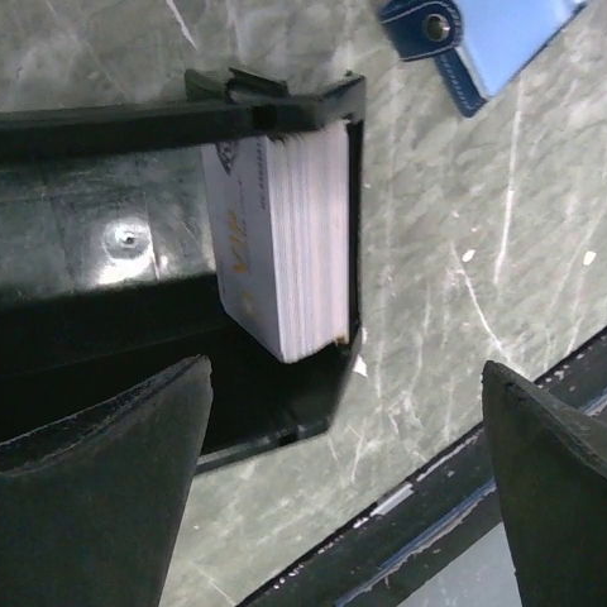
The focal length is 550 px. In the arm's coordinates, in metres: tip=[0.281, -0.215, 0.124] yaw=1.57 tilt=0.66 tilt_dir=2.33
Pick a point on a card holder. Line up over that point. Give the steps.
Card holder: at (481, 38)
Going straight down, the gripper lands at: (266, 289)
Error right in the picture ~ 0.117 m
Error up in the picture ~ 0.084 m
Picture right, in the arm's axes = (cos(yaw), sin(yaw)) = (cos(1.57), sin(1.57)) = (0.001, 1.000)
Picture up, in the arm's axes = (-sin(yaw), cos(yaw)) = (-1.000, 0.001)
Move = error right * picture right + error up * picture up = 0.117 * (0.001, 1.000) + 0.084 * (-1.000, 0.001) = (-0.084, 0.117) m
New position = tip + move = (0.281, -0.215) + (-0.084, 0.117) = (0.197, -0.098) m
Length of the move = sqrt((-0.084)**2 + 0.117**2) = 0.144 m
Lined up already (within 0.02 m)? 0.144 >= 0.02, so no
